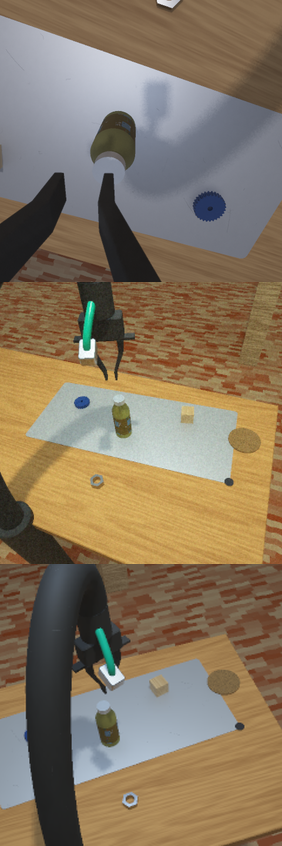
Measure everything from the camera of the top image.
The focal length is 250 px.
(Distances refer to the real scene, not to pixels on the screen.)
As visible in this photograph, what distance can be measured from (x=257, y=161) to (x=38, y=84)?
0.337m

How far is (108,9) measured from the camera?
0.991 feet

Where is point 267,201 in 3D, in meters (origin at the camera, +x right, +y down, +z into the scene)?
(0.207, 0.100, 0.402)

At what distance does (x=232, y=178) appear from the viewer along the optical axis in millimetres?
386

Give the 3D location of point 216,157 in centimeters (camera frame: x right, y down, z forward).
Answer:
(11.6, 2.5, 37.2)

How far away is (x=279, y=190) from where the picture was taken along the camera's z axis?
1.295 feet

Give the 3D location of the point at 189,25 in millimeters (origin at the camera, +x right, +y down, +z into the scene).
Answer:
(61, -146, 310)

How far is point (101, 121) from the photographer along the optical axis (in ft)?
1.147

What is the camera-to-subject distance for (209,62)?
0.326m

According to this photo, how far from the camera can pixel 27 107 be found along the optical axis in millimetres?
341

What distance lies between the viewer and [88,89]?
0.333 metres

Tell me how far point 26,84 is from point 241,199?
14.46 inches

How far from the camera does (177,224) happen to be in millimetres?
415

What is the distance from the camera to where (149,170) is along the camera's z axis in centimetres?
37.8

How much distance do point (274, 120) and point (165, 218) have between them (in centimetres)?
22.9

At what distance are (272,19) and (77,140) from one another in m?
0.305

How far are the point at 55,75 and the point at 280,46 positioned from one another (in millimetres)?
300

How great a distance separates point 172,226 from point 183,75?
25.0cm
